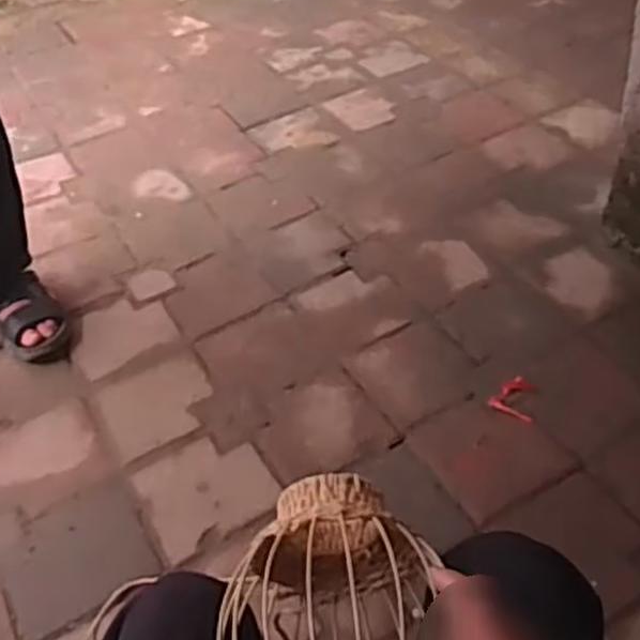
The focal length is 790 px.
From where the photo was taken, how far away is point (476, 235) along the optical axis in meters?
1.71

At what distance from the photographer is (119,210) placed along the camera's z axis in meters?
1.88

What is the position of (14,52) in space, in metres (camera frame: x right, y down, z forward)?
(-0.976, -0.871, 2.564)

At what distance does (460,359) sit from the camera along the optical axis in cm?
144.7

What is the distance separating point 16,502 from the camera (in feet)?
4.34

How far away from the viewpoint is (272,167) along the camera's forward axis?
1978 millimetres

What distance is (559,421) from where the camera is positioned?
1.35 m

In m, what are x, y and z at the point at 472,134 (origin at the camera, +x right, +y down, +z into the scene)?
(0.403, -0.492, 2.015)

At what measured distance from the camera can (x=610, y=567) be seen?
1173 mm

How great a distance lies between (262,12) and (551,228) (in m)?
1.51

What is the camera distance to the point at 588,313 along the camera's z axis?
1458 mm

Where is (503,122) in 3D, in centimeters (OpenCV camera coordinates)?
(49.2, -53.2, 204.4)

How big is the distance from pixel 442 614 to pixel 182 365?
1036 millimetres

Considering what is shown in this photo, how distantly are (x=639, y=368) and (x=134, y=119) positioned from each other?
1.51 meters

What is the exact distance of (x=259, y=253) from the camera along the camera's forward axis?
1.72 meters

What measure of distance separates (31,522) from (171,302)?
52.1 centimetres
